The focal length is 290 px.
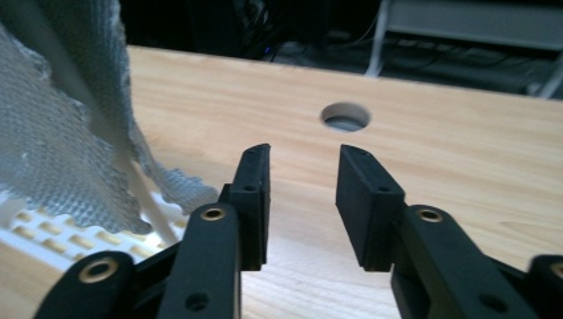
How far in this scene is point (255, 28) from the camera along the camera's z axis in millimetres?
1633

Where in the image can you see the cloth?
(60,133)

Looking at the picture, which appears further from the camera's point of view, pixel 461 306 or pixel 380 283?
pixel 380 283

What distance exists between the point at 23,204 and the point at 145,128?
0.396 ft

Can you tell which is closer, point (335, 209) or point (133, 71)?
point (335, 209)

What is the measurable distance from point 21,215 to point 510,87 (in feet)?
5.930

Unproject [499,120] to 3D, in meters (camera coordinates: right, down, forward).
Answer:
(0.209, -0.037, 0.274)

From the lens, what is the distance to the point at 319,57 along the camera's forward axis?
1737mm

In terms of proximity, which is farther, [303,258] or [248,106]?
[248,106]

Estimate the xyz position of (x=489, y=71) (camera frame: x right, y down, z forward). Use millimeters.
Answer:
(1090, -461, 1499)

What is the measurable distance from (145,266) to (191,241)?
0.013 m

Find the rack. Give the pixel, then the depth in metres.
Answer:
(60,235), 0.200 metres

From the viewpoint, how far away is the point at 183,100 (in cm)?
33.8

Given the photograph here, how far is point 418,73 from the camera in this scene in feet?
5.011

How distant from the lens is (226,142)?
0.915 ft

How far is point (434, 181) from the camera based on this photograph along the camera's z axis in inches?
8.97

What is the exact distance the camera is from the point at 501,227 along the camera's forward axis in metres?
0.196

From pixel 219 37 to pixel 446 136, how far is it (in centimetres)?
132.2

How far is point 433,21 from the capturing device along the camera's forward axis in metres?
1.278
